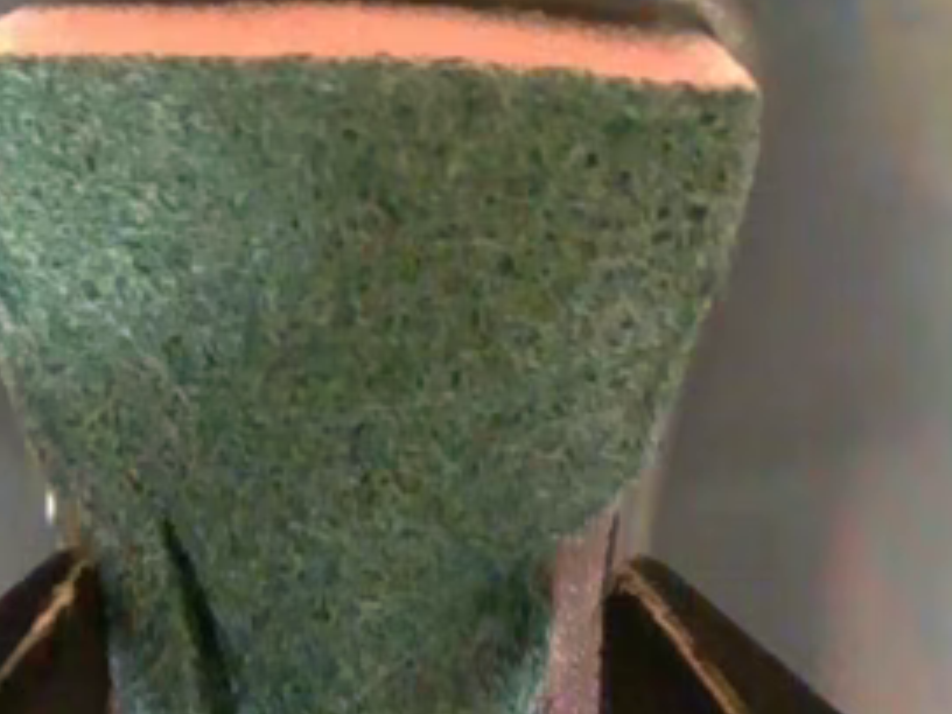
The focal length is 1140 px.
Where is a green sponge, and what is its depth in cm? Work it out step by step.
Position in the image: (358, 306)
Edges: (12, 399), (673, 399)
Size in pixels = 673 - 12 = 661 px
Actual size ~ 4.5 cm
Distance = focal length * actual size / size in pixels = 1140 * 4.5 / 661 = 7.8 cm
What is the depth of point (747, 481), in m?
0.105
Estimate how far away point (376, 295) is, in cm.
7.2
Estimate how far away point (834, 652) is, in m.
0.110
